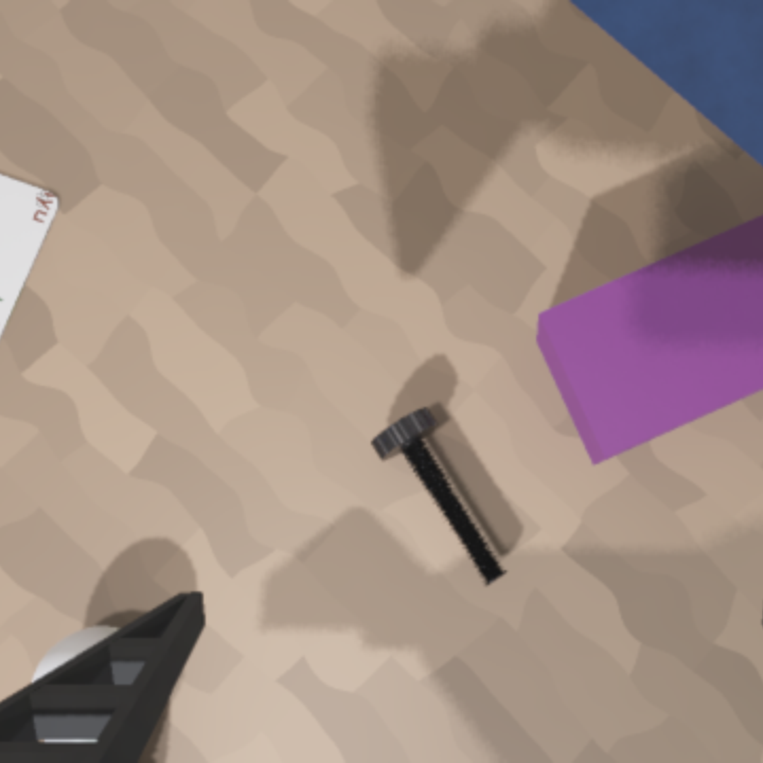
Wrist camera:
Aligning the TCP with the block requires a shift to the right.
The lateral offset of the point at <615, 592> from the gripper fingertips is one inch to the right.
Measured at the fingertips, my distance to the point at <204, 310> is four inches.
